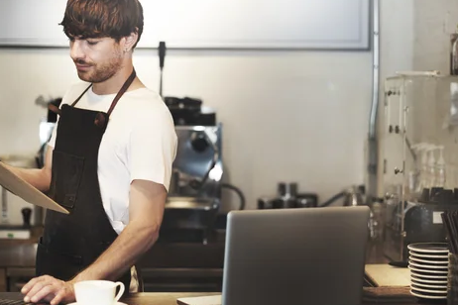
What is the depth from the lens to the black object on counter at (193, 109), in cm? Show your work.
Opposite edges: (170, 111), (215, 112)
True size across the line of sight ~ 21.6 cm
Size in pixels = sqrt((215 - 170)**2 + (112 - 111)**2) = 45 px
Focal length ~ 830 px
Depth = focal length * true size / size in pixels = 830 * 21.6 / 45 = 398.4 cm
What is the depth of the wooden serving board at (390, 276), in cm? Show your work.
Opposite edges: (365, 275), (409, 275)
True size across the line of sight ~ 17.0 cm
Size in pixels = 409 - 365 = 44 px
Depth = focal length * true size / size in pixels = 830 * 17.0 / 44 = 320.7 cm
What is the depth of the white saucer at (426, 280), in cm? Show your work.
Opposite edges: (410, 281), (447, 280)
True size across the line of sight ~ 9.9 cm
Size in pixels = sqrt((447 - 410)**2 + (281 - 280)**2) = 37 px
Depth = focal length * true size / size in pixels = 830 * 9.9 / 37 = 222.1 cm
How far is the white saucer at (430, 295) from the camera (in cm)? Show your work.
Opposite edges: (410, 293), (447, 295)
True size across the line of sight ~ 9.9 cm
Size in pixels = sqrt((447 - 410)**2 + (295 - 293)**2) = 37 px
Depth = focal length * true size / size in pixels = 830 * 9.9 / 37 = 222.1 cm
